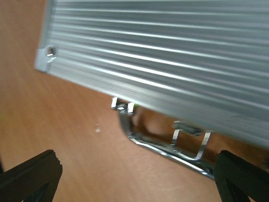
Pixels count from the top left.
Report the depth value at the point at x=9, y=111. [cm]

25.7 centimeters

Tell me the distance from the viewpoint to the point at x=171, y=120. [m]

0.129 meters

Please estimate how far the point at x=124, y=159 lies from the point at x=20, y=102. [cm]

19.3 centimeters

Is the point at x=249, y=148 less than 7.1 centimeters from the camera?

no

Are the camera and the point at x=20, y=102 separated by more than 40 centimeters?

no

